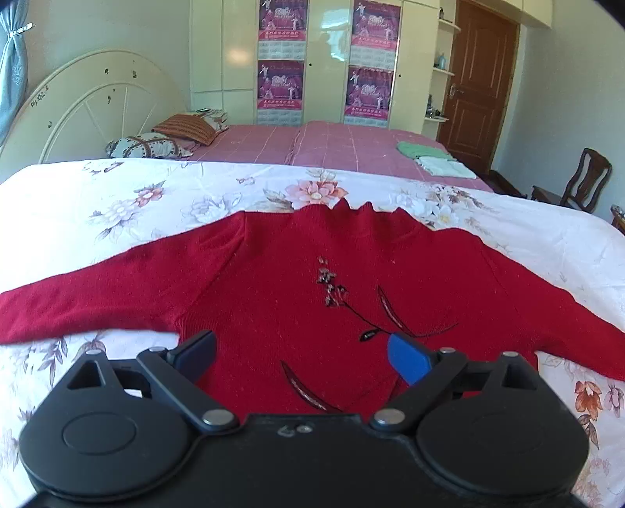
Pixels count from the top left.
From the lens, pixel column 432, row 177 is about 1.19 m away.
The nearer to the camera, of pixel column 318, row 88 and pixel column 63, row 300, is pixel column 63, row 300.
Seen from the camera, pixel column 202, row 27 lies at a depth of 1.70 m.
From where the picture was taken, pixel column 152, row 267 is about 0.30 m away.
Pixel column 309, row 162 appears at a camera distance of 1.21 m.
